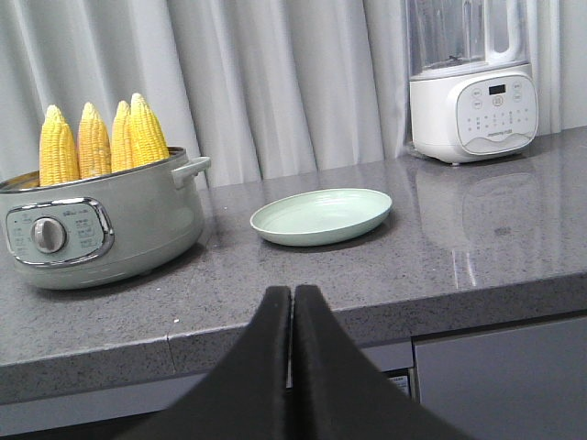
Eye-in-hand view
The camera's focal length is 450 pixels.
Which lies at the greater depth: point <416, 355> or point <186, 273>? Reply in plain English.
=> It's point <186, 273>.
How do point <447, 170> and point <418, 234> compare, which is closer to the camera? Reply in plain English.
=> Pretty sure it's point <418, 234>.
Does the camera see point <285, 115> from a shorter distance than point <457, 64>?
=> No.
How far apart are point <447, 170> and point <285, 115> in real space, point to point (centimetres)? Reply in plain English.
=> Somewhere around 36.9 cm.
distance camera point <16, 24>
[centimetres] Reply in plain English.
=> Maybe 95.9 cm.
Estimate the distance that separates point <418, 234> and point <16, 24>. [centimetres] Reply in plain English.
=> Somewhere around 93.4 cm.
